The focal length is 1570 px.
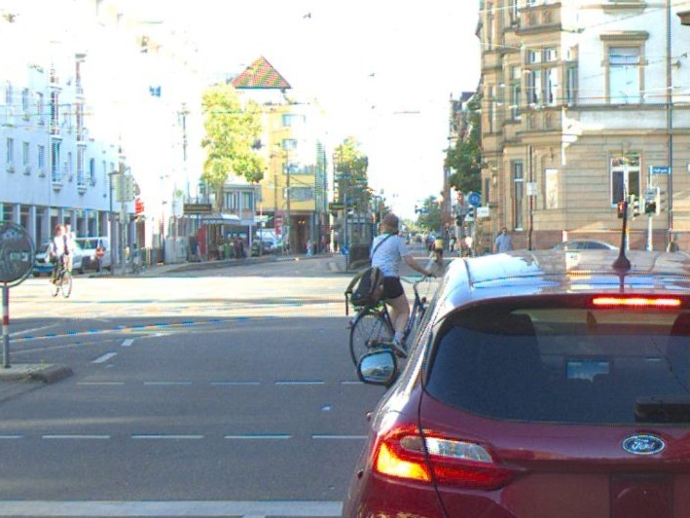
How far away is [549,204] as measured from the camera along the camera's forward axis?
6300 centimetres

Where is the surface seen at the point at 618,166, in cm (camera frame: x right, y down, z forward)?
(1192, -389, 6778)

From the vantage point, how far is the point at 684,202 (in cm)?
6137

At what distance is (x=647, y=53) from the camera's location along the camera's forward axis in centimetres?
6166

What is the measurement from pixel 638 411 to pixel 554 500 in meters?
0.32

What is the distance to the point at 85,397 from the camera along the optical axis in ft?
50.5

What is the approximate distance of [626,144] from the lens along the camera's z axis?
203 feet

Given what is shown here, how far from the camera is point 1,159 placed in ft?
267

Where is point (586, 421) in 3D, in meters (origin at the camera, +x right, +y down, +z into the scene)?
(0.65, 0.42, 4.23)

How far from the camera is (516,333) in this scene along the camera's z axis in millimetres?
4334

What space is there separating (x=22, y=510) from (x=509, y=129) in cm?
6133

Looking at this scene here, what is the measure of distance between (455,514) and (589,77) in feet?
194

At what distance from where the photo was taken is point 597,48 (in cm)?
6198

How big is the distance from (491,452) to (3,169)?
7910cm

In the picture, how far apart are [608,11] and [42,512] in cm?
5519

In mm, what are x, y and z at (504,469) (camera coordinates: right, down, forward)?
(432, 547, 4259)

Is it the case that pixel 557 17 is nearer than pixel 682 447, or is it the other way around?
pixel 682 447

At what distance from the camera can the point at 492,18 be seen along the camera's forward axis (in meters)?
77.7

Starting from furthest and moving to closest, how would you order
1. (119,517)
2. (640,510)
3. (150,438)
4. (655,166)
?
(655,166), (150,438), (119,517), (640,510)

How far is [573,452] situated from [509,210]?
216ft

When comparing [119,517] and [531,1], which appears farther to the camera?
[531,1]

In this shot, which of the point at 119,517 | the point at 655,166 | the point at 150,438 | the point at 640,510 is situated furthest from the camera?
the point at 655,166
